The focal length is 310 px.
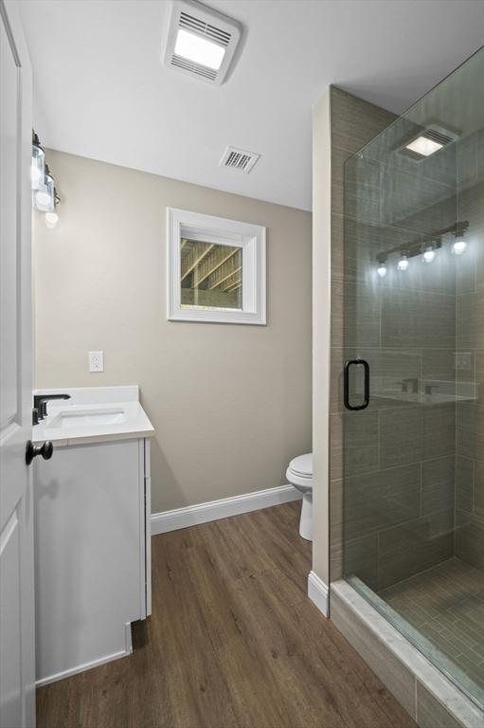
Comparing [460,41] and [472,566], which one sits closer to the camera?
[460,41]

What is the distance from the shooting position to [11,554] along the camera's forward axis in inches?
27.9

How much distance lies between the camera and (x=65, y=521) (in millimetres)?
1125

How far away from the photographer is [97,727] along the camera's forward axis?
1003 millimetres

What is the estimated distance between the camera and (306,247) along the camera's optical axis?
257cm

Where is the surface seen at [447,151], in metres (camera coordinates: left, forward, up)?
(-0.96, 1.44, 0.99)

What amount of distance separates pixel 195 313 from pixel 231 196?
93cm

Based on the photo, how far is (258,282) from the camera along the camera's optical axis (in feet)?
7.83

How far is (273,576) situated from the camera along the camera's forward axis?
1.68 metres

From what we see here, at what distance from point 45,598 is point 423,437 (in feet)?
5.83

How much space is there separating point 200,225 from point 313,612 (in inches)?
93.3

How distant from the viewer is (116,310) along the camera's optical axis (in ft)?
6.51

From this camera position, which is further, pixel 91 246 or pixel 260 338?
pixel 260 338

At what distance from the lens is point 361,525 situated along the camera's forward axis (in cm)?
148

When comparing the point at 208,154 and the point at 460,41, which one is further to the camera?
the point at 208,154

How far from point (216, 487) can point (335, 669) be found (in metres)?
1.25

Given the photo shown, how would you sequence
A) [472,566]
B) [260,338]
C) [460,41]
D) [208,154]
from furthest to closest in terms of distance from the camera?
1. [260,338]
2. [208,154]
3. [472,566]
4. [460,41]

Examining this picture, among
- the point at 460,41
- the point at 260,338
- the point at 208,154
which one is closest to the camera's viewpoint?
the point at 460,41

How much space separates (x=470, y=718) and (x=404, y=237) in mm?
1735

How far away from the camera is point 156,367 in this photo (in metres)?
2.10

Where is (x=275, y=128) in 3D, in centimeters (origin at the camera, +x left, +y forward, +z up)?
(-18, 170, 130)

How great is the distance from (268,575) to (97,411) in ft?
4.32

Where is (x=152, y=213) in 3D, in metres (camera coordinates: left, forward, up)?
(0.60, 2.07, 1.01)
